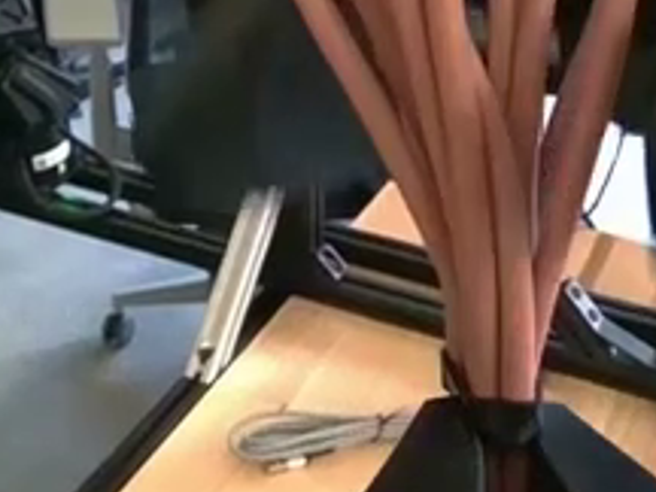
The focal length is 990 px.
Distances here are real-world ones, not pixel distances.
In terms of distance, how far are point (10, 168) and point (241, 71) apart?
0.735 m

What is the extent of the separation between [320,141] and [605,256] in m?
0.685

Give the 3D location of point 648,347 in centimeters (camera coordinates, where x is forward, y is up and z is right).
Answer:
(64.2, -6.8, 21.6)

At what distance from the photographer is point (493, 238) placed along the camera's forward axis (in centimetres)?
10.3

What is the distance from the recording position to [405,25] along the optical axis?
0.100m

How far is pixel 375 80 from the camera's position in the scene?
10.5 centimetres

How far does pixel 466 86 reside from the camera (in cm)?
10.1

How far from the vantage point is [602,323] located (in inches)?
25.05

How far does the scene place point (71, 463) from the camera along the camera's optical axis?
5.605ft

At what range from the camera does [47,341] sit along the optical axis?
6.523ft

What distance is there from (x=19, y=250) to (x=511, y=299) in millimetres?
2271

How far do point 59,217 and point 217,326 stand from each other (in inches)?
8.24

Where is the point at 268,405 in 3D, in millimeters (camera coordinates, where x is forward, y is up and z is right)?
(629, -101, -36)

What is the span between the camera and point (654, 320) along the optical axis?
2.218 ft

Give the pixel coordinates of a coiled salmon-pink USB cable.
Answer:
[460, 62]
